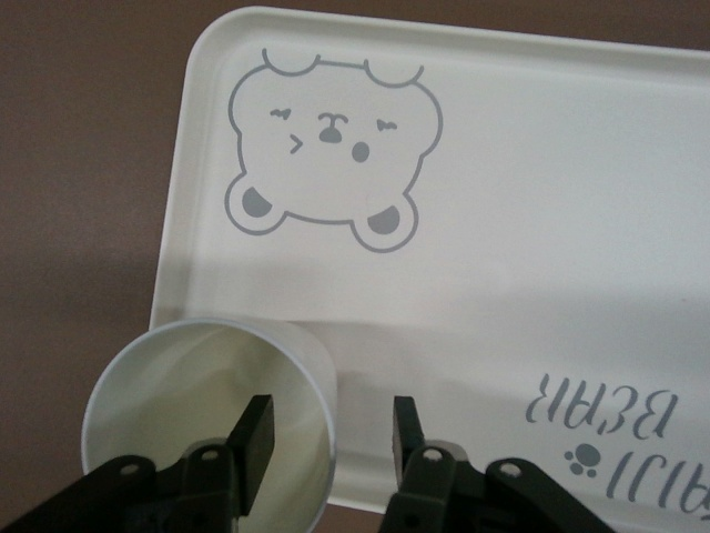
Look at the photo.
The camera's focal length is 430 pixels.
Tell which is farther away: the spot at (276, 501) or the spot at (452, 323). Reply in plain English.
The spot at (452, 323) is farther.

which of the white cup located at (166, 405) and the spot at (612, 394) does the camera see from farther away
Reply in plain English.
Probably the spot at (612, 394).

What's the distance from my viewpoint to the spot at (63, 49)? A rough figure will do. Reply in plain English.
It's roughly 22 cm from the lens.

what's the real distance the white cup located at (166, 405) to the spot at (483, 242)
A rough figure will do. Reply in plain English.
Close to 15 cm.

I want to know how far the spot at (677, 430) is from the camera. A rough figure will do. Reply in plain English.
That's 19 cm.

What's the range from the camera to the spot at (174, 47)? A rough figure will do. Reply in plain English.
It's 22 cm away.

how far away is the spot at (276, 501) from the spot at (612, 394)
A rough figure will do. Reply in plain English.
Around 15 cm, point to point.

